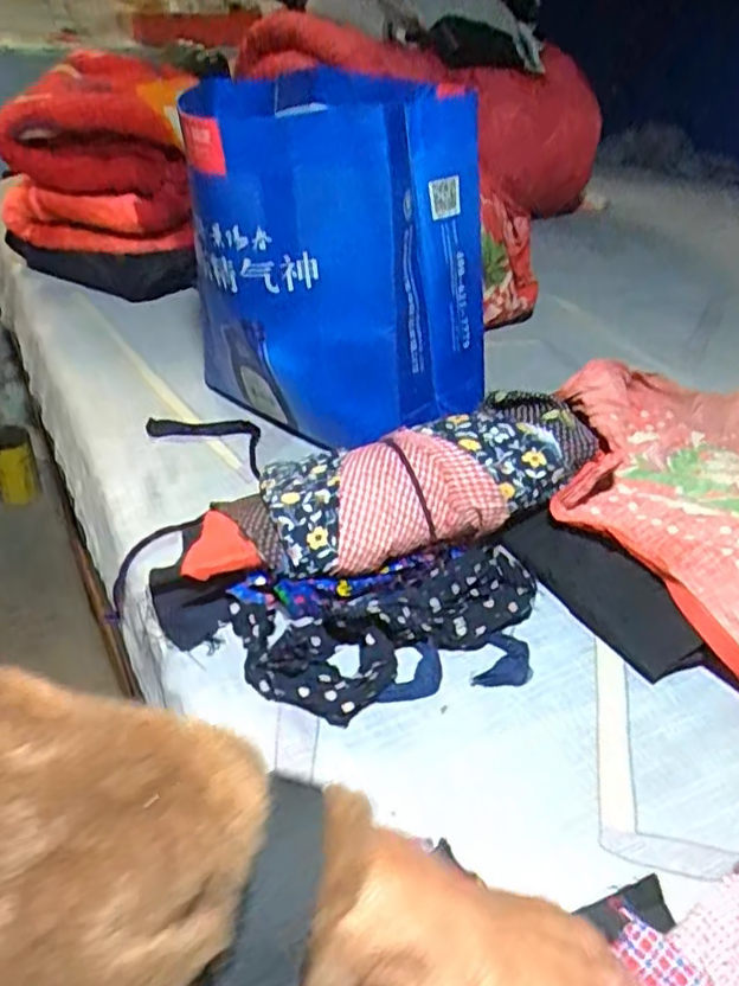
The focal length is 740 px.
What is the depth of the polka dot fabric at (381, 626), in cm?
51.7
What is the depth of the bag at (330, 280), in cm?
66.7
